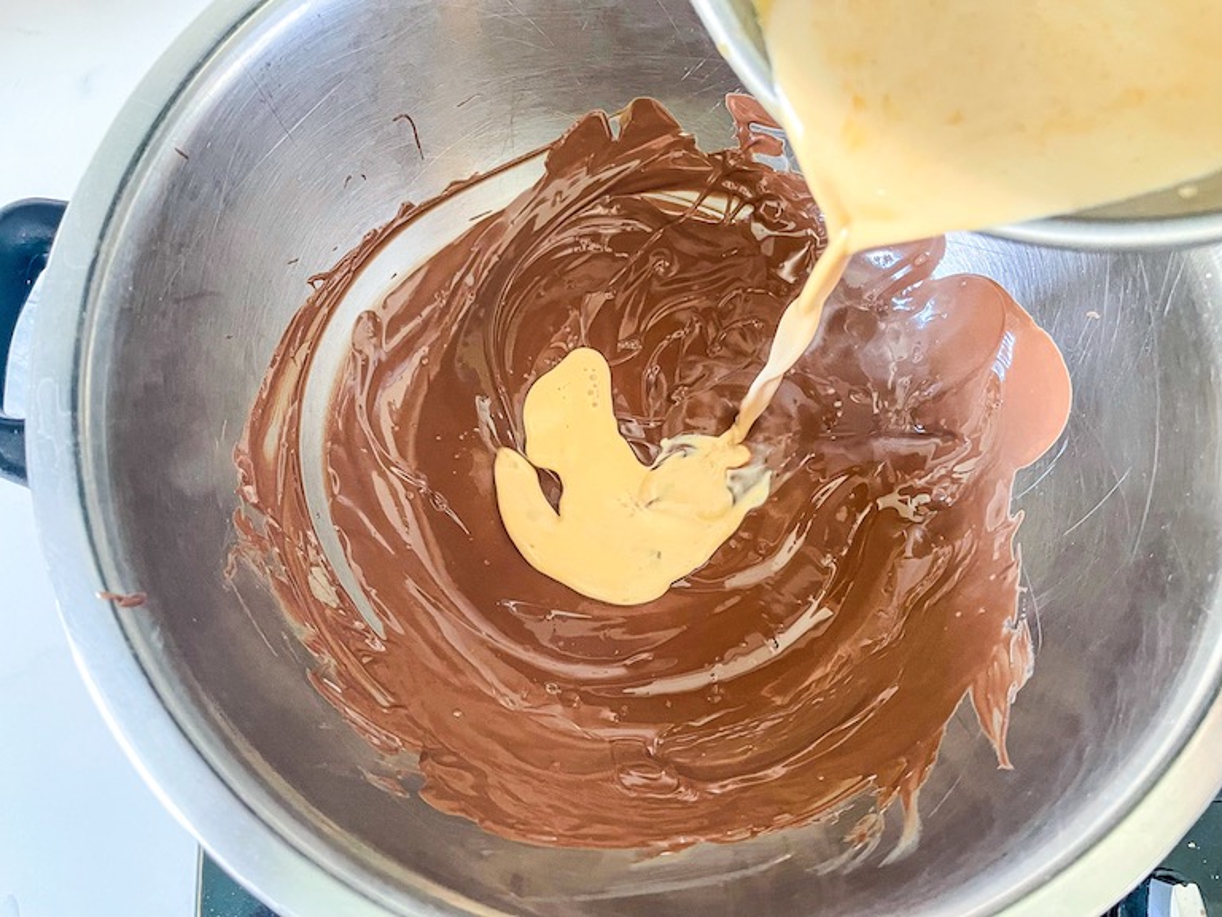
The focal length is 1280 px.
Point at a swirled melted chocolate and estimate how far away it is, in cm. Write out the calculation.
Pixel: (740, 629)
Endpoints: (244, 495), (1014, 521)
Size in the image = √((1014 − 244)² + (521 − 495)²) = 770 px
Actual size ≈ 16.5 cm
Distance from the camera = focal length × actual size ÷ size in the image = 1280 × 16.5 ÷ 770 = 27.4 cm
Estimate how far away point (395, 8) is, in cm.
24.4
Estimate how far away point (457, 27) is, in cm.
25.1
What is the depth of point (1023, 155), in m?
0.195
